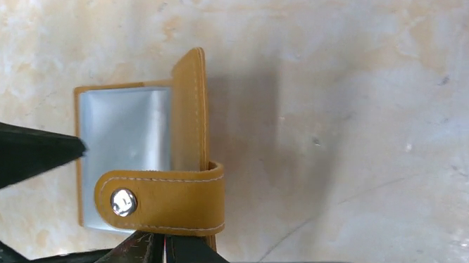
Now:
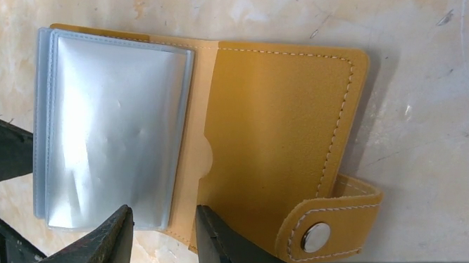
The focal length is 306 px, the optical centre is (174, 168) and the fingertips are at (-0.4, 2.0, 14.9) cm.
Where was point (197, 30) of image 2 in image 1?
[228, 60]
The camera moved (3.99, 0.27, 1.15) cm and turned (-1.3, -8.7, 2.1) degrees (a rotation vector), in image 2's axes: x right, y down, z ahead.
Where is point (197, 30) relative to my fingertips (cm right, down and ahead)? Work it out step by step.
In image 1: (228, 60)
Lens distortion: small
Without the rotation = (228, 60) rotated by (1.3, 8.7, -2.1) degrees = (274, 45)
Disparity in x = 274 - 197 = 77 px
Pixels from centre = 274 - 174 = 100 px
Depth = (focal length × move right - pixels from centre × move ahead) / disparity = (306 × 3.99 - 100 × 1.15) / 77 = (1220.94 - 115) / 77 = 1105.94 / 77 = 14.4 cm
Right of the camera = (x - centre x) × depth / focal length = (197 - 174) × 14.4 / 306 = 1.1 cm
Down from the camera = (y - centre y) × depth / focal length = (30 - 168) × 14.4 / 306 = -6.5 cm
From the fingertips = (right, down, depth) - fingertips = (1.1, -6.5, 14.4) - (-0.4, 2.0, 14.9) = (1.5, -8.5, -0.5) cm
Would the fingertips close on that exact spot? no
